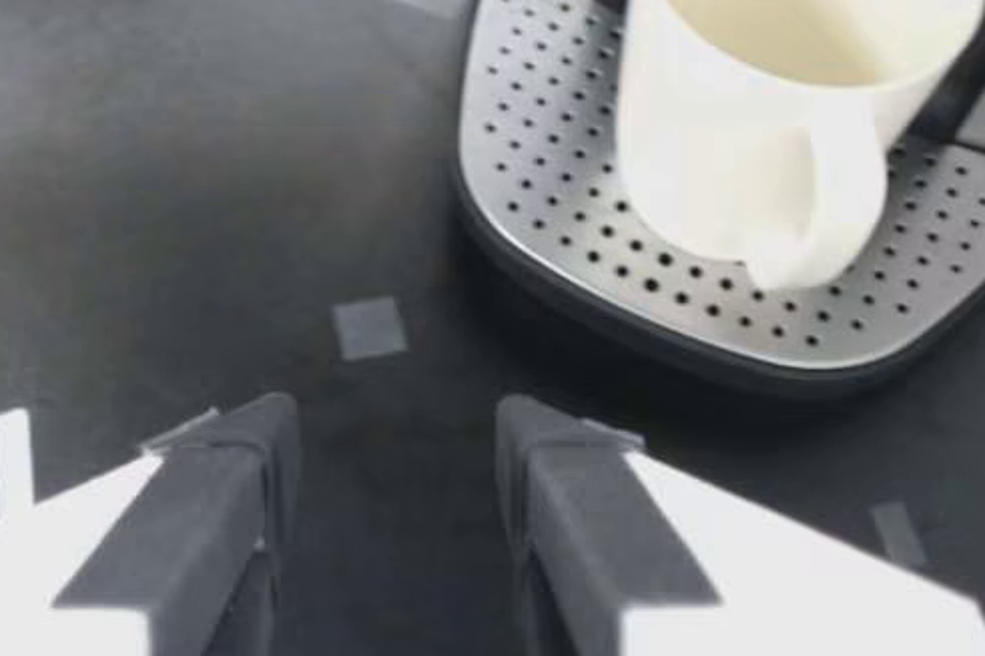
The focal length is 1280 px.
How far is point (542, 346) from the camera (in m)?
0.378
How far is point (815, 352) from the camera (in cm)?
34.3
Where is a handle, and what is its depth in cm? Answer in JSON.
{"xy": [849, 183], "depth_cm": 27.9}
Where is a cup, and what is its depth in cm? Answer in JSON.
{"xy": [787, 53], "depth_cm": 35.3}
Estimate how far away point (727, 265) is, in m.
0.355
